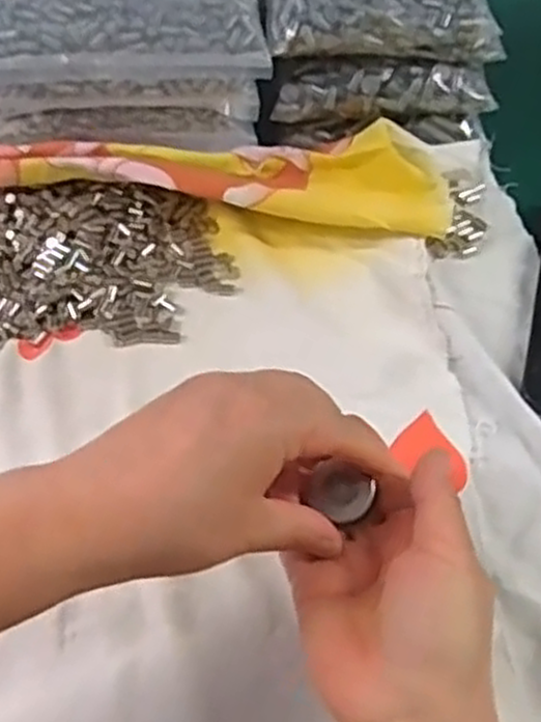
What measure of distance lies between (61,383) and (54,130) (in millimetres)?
176

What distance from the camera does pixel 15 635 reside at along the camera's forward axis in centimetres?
38.7

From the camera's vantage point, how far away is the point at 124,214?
20.84 inches

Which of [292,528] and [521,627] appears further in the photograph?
[521,627]

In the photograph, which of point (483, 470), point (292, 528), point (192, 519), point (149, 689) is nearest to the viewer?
point (192, 519)

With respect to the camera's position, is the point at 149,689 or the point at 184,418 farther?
the point at 149,689

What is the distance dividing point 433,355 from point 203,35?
0.229 meters

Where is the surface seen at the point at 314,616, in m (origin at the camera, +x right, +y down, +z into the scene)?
(0.017, 0.101, 0.324)

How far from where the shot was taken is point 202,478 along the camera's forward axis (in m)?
0.291

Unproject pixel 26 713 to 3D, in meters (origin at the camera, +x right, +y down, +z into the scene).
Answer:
(-0.108, 0.155, 0.365)

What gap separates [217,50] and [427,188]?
0.151m

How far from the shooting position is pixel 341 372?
467 mm

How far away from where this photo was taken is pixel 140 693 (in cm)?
36.8

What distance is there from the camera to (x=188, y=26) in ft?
1.603

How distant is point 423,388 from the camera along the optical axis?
45.5 centimetres

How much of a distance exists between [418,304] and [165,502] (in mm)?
242

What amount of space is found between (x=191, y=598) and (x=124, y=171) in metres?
0.259

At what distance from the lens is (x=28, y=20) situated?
490 mm

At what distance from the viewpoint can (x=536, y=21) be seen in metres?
0.708

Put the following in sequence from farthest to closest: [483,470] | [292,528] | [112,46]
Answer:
1. [112,46]
2. [483,470]
3. [292,528]

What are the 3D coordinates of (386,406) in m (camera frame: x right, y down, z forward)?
(0.064, 0.025, 0.452)

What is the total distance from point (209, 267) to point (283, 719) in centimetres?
26.6

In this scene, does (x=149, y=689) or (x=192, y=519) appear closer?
(x=192, y=519)
